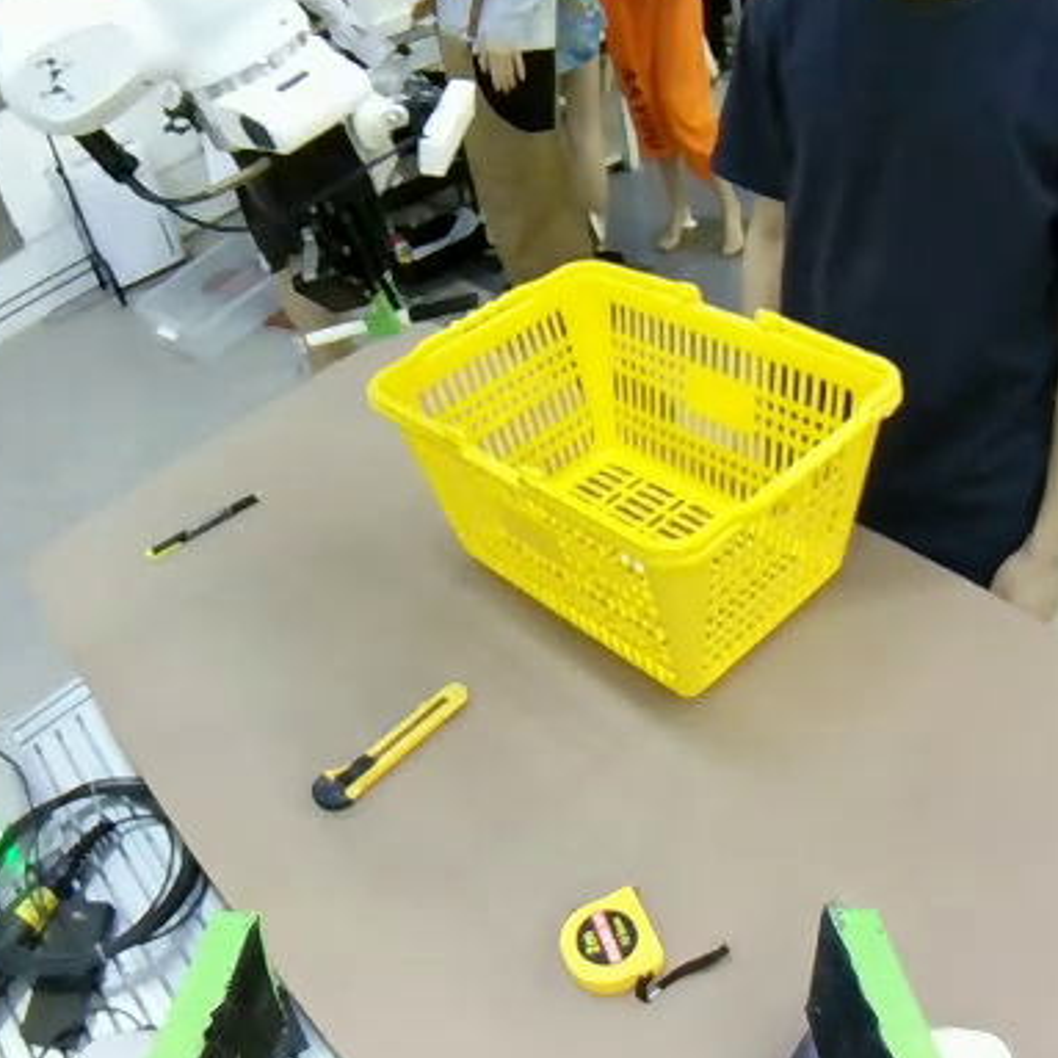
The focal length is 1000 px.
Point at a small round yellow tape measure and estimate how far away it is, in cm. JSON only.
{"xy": [609, 946], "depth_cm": 60.0}
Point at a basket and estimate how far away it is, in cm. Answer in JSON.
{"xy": [647, 454], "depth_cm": 93.0}
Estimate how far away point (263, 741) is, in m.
0.797
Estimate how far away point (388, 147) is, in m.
0.536
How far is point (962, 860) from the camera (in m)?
0.609
